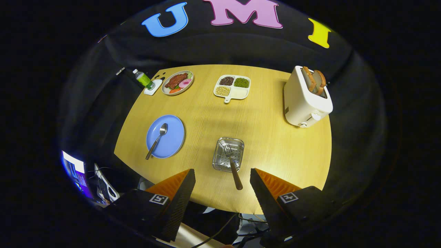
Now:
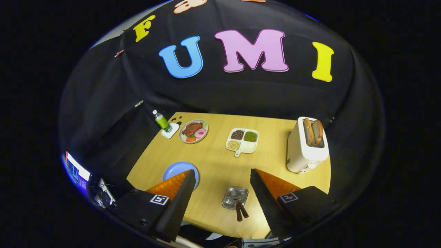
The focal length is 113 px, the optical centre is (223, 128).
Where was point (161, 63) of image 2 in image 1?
[143, 29]
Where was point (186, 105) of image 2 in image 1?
[170, 60]
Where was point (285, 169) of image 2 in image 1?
[283, 121]
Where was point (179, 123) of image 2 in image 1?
[162, 78]
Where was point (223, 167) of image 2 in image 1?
[211, 116]
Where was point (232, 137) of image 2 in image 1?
[221, 83]
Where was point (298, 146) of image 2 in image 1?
[298, 91]
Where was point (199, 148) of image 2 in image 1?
[184, 98]
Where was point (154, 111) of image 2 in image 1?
[135, 70]
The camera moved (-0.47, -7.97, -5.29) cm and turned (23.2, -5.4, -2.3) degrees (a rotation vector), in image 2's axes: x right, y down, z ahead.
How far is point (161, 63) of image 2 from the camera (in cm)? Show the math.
Same point in image 1: (143, 29)
Lens distortion: too large to triangulate
Estimated depth ≈ 59.8 cm
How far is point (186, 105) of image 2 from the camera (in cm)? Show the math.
Same point in image 1: (170, 60)
Lens distortion: too large to triangulate
Estimated depth ≈ 90.3 cm
